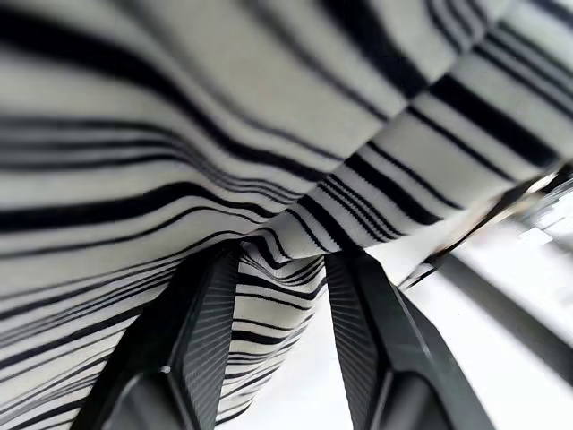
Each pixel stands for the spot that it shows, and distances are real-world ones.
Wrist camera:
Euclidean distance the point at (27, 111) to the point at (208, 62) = 0.032m
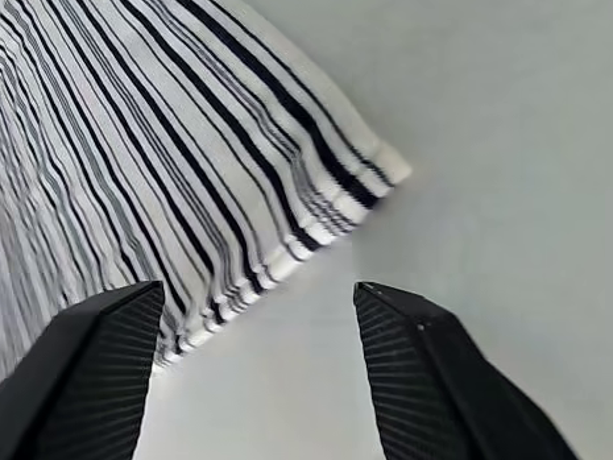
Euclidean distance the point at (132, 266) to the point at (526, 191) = 0.158m
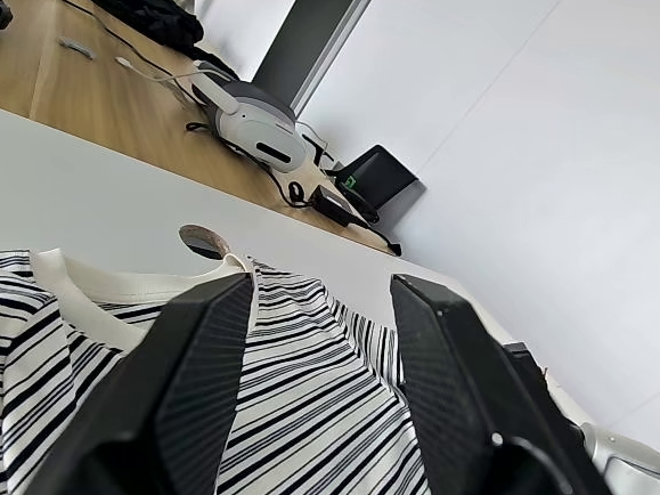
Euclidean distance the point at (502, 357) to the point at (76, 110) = 0.488m
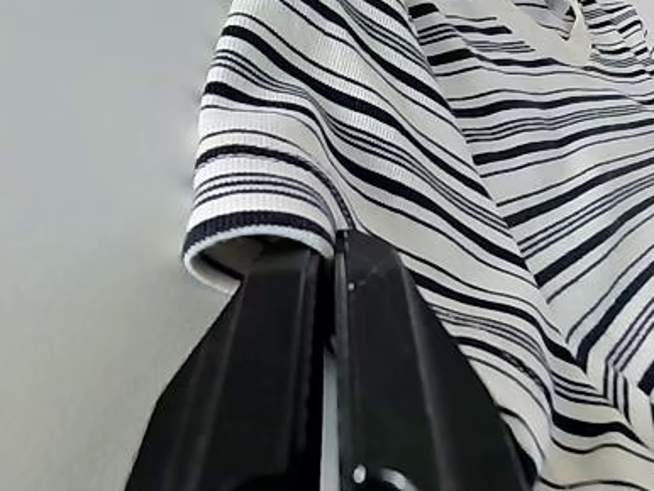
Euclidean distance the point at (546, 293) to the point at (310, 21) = 0.109m
